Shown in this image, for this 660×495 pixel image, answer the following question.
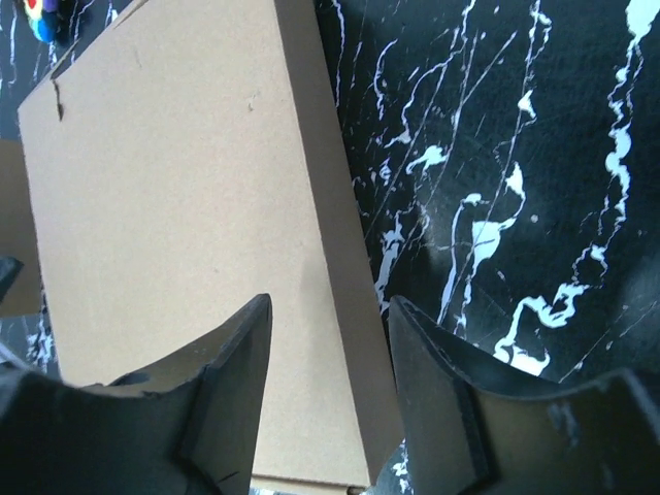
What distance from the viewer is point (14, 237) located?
414 mm

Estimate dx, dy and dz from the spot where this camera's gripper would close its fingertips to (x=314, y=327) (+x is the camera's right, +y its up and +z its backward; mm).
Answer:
(-7, -13, -23)

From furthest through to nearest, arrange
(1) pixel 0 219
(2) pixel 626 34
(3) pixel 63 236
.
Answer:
(1) pixel 0 219 → (3) pixel 63 236 → (2) pixel 626 34

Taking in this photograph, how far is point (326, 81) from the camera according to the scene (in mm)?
219

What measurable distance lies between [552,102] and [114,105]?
229 millimetres

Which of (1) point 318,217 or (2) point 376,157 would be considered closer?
(1) point 318,217

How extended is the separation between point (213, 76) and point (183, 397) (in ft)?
0.559

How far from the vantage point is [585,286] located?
170 millimetres

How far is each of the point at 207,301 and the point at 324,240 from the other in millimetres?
74

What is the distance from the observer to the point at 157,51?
8.28 inches

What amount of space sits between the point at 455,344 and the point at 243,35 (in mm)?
163

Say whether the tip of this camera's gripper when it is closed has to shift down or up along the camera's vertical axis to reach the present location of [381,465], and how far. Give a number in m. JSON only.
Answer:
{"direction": "down", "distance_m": 0.073}

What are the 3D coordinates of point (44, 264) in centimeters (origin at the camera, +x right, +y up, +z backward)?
(-20.8, -0.9, -28.8)

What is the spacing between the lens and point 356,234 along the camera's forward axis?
0.212m

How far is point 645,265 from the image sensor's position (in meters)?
0.159

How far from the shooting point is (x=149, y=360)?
230 millimetres

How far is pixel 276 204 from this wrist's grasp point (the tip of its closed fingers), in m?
0.054

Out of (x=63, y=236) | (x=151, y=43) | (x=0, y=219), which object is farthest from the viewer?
(x=0, y=219)

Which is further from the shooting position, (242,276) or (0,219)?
(0,219)

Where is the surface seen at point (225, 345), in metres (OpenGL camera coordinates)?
(-0.025, -0.022, -0.094)

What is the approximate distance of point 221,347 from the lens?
9.4 cm

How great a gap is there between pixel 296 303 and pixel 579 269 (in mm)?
122

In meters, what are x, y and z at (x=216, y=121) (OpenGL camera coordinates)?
(-0.056, 0.062, -0.192)

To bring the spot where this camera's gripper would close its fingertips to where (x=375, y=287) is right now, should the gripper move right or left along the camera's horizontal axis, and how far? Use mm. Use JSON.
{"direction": "right", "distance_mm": 25}

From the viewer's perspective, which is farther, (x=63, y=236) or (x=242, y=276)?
(x=63, y=236)

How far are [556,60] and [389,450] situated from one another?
188mm

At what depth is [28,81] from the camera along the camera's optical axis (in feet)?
1.394
